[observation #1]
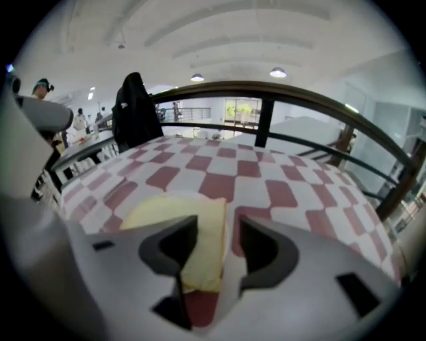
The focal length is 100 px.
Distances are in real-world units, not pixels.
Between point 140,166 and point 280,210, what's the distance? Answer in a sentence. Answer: The estimated distance from point 280,210 to point 140,166 is 372 mm.
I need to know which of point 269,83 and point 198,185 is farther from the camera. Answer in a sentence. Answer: When point 269,83 and point 198,185 are compared by camera distance, the farther is point 269,83.
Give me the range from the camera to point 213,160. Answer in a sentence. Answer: The distance from the camera to point 213,160 comes out to 301 mm.
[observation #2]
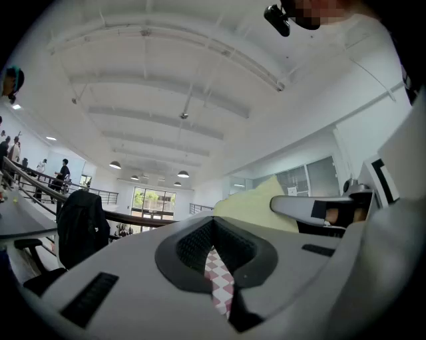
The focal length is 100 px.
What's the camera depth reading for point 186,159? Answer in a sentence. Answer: Looking through the camera, point 186,159 is about 5171 mm away.
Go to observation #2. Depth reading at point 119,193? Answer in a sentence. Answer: Point 119,193 appears at a camera distance of 5064 mm.
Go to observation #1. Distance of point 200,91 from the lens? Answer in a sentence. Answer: The depth of point 200,91 is 452 mm.
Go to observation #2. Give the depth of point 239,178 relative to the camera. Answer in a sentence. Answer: From where the picture was taken, point 239,178 is about 4279 mm away.
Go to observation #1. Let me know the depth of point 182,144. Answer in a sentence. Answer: The camera is separated from point 182,144 by 422 mm.
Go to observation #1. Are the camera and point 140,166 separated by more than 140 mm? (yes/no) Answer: Yes
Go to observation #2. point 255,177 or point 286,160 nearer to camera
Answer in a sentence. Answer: Checking point 255,177 against point 286,160, the one with less depth is point 286,160.
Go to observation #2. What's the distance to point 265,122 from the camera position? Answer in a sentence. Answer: In camera coordinates, point 265,122 has a depth of 1980 mm.
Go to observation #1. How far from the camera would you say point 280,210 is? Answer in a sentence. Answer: Point 280,210 lies at roughly 154 mm from the camera.
